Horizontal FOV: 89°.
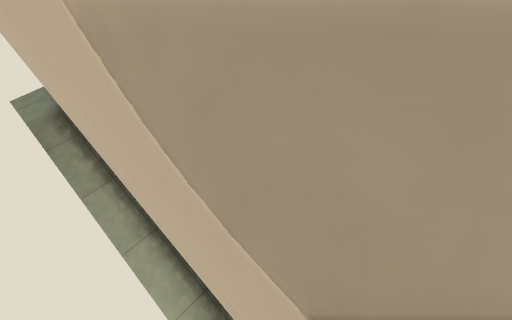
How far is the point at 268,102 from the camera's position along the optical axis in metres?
0.145

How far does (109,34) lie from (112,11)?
5.6 cm

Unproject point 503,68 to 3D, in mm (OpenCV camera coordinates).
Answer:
(62, -23, 65)

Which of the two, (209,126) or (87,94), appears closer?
(87,94)

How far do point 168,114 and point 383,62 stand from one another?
259 mm

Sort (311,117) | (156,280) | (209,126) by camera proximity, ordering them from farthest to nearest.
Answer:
(156,280) > (209,126) > (311,117)

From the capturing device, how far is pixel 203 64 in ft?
0.568

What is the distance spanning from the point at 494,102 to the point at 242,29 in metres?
0.101

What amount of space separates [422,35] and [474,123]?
0.030m

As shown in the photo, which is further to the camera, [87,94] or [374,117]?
[374,117]

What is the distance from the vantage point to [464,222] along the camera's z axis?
0.099m

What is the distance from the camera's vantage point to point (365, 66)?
91 millimetres

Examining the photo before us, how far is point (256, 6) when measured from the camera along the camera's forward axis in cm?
11.1

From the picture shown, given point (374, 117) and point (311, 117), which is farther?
point (311, 117)

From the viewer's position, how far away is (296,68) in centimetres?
11.5

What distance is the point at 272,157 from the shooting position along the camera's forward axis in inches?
7.08

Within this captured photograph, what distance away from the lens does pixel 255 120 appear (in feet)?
0.548

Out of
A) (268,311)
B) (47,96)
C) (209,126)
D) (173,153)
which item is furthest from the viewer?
(47,96)

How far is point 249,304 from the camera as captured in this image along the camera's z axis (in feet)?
0.145

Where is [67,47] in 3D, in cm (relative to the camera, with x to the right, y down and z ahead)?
(-1.7, -1.0, 2.3)

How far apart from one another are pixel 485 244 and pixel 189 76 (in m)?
0.196

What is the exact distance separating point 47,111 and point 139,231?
3.549ft

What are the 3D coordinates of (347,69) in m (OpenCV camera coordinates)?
(0.034, -0.034, 0.097)
